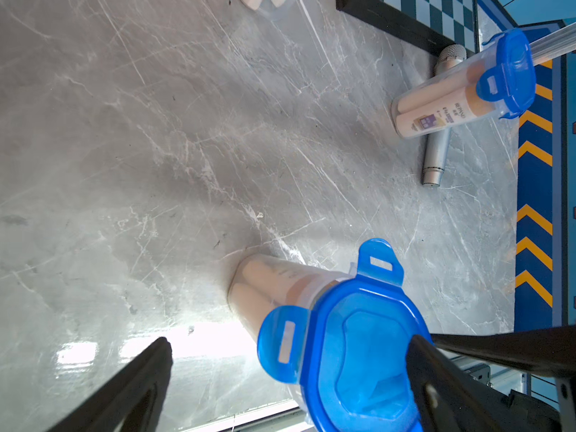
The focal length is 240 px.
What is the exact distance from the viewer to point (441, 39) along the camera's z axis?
0.397 meters

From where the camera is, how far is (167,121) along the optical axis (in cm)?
22.6

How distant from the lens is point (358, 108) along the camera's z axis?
1.127ft

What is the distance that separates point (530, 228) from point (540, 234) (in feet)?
0.078

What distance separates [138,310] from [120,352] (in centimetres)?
3.3

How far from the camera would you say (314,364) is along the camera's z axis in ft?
0.396

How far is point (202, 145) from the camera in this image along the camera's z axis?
241 millimetres

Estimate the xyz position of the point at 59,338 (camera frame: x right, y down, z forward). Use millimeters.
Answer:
(-176, 88, 189)

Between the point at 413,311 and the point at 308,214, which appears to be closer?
the point at 413,311

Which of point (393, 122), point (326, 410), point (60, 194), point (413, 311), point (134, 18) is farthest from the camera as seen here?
point (393, 122)

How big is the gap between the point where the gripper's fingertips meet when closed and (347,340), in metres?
0.049

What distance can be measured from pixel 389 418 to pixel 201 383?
0.185m

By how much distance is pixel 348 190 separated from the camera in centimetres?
33.4

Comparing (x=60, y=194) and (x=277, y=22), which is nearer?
(x=60, y=194)

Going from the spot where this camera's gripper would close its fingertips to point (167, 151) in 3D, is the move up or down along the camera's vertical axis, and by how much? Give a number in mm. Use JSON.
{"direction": "up", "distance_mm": 105}

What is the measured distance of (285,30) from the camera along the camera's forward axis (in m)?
0.286

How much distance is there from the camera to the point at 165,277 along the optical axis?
22.5cm

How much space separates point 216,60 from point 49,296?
242 millimetres

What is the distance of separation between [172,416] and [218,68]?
32.0 cm

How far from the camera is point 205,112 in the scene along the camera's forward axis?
24.2cm

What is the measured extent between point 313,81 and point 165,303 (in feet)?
0.947

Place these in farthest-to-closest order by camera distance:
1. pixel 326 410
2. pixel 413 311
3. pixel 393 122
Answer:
pixel 393 122 > pixel 413 311 > pixel 326 410

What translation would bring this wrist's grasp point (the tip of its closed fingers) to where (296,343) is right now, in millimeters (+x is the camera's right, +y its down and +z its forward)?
(3, 11, 28)

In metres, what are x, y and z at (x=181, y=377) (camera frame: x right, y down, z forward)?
(-0.101, 0.142, 0.231)

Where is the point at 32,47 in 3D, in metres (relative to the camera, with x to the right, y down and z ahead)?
(-0.193, -0.119, 0.182)

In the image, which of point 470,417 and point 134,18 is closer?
point 470,417

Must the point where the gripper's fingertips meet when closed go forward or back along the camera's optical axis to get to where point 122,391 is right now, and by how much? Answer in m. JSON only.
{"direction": "back", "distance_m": 0.029}
